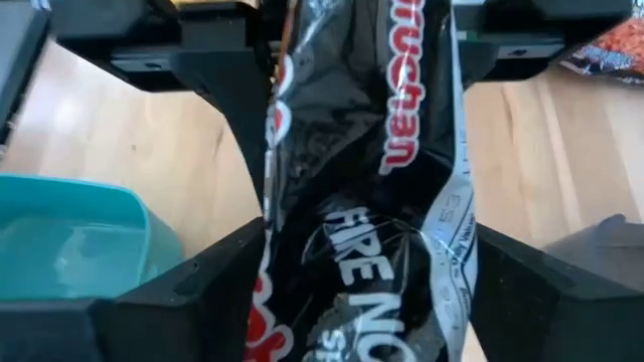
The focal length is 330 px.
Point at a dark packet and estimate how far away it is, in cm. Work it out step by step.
Location: (367, 277)
Edges: (267, 181), (469, 181)
Size in pixels = 469 - 267 = 202 px
True size ~ 4.9 cm
Depth = focal length * true size / size in pixels = 330 * 4.9 / 202 = 8.0 cm
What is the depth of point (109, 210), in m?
0.272
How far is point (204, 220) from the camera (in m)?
0.302
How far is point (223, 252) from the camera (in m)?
0.079
